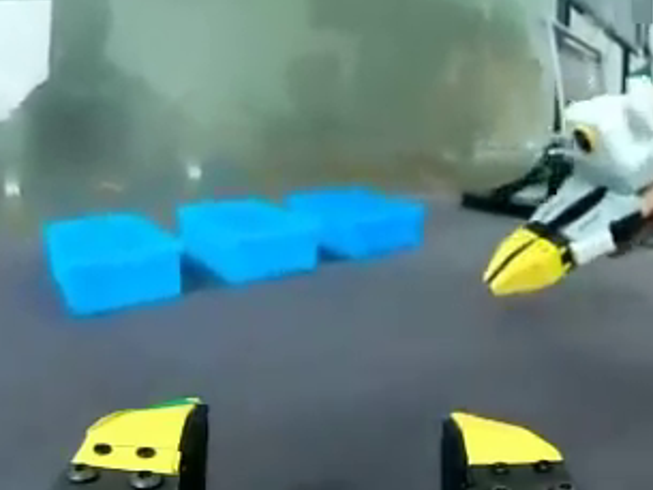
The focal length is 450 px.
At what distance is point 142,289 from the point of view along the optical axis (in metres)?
0.390

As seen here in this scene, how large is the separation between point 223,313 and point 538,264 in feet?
0.862

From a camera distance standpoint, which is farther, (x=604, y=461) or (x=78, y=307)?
(x=78, y=307)

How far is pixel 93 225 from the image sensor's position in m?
0.481

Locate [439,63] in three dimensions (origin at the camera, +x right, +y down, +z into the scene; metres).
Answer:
(0.264, -0.420, 0.972)

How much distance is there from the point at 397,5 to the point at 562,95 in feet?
1.283

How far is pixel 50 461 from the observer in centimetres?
19.2

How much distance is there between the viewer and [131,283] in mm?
380

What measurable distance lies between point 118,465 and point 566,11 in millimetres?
1144

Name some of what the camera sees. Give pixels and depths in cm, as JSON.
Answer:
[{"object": "table", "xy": [317, 345], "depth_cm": 34.4}]

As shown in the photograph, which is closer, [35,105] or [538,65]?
[35,105]

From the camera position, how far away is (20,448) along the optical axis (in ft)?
0.637

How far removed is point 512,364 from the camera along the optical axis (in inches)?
12.38

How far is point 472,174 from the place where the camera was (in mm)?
1151

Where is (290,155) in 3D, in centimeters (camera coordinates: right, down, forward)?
(-6.5, -16.0, 80.0)

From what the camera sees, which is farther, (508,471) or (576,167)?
(576,167)

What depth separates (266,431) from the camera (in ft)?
0.799

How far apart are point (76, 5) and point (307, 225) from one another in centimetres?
45.9
